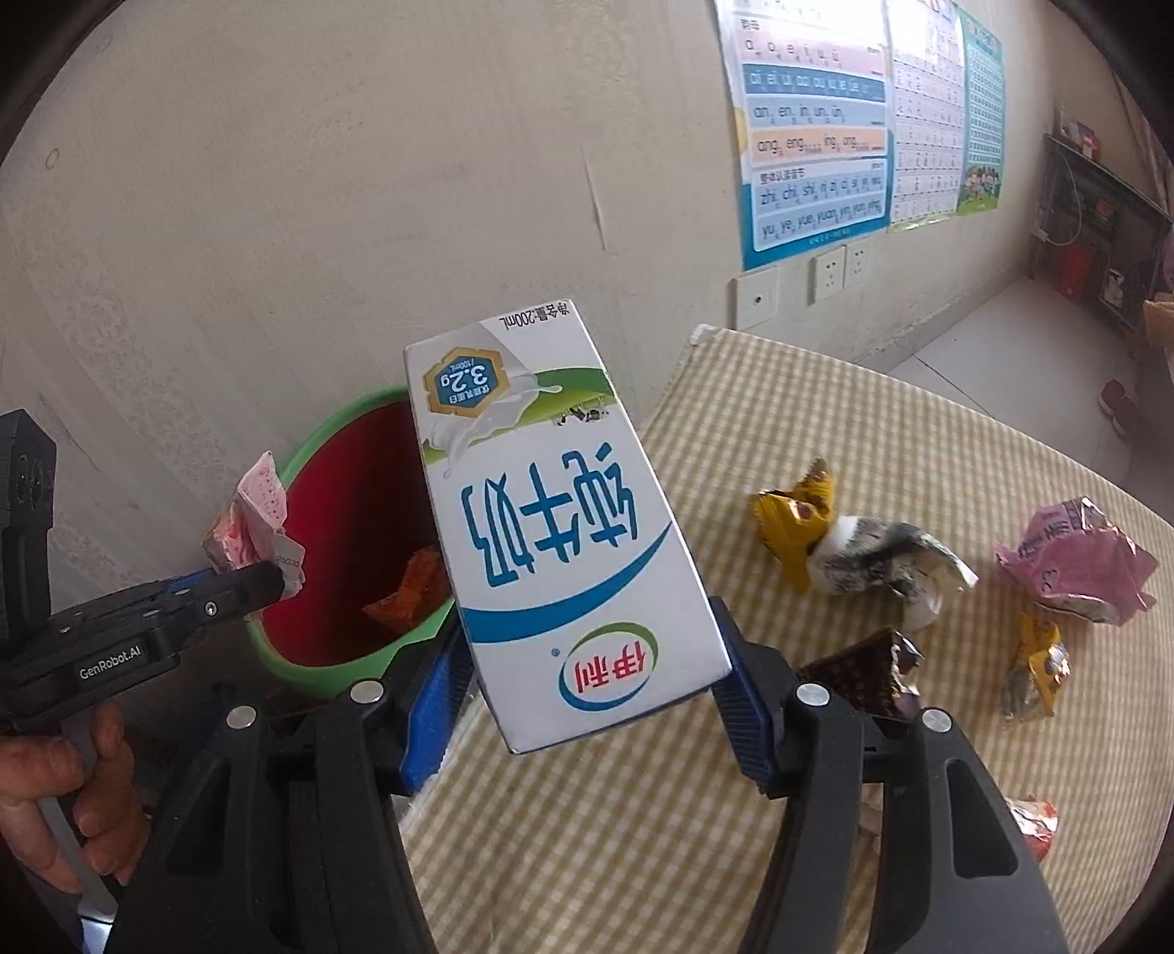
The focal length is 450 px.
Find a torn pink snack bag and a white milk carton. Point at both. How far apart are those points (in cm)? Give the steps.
Torn pink snack bag: pixel (246, 531), depth: about 16.2 cm
White milk carton: pixel (580, 597), depth: about 9.0 cm
Offset in the image plane: about 15.4 cm
Depth offset = 16.2 - 9.0 = 7.2 cm
Straight-line distance = sqrt(offset in the image plane^2 + depth offset^2) = sqrt(15.4^2 + 7.2^2) = 17.0 cm
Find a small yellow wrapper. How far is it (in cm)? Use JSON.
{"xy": [792, 518], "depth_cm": 20.0}
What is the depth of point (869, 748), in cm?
6.1
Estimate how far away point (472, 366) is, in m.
0.112
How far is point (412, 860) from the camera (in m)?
0.161
